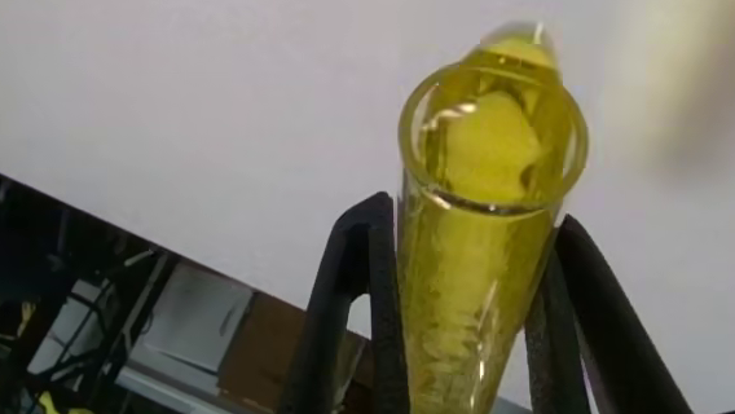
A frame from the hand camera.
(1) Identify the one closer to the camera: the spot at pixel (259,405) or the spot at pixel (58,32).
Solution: the spot at pixel (58,32)
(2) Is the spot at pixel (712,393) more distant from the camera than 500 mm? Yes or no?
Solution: no
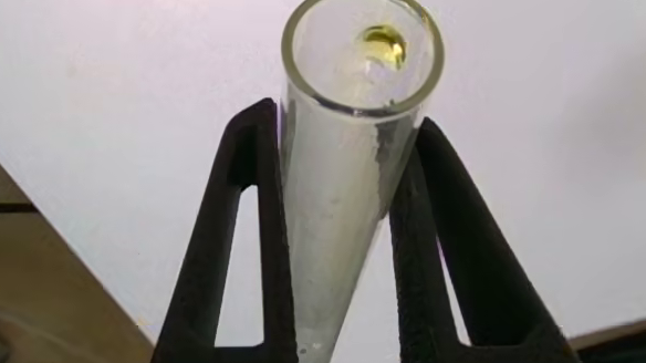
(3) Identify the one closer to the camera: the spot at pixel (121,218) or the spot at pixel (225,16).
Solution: the spot at pixel (225,16)
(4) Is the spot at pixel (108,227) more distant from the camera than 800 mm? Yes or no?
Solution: no
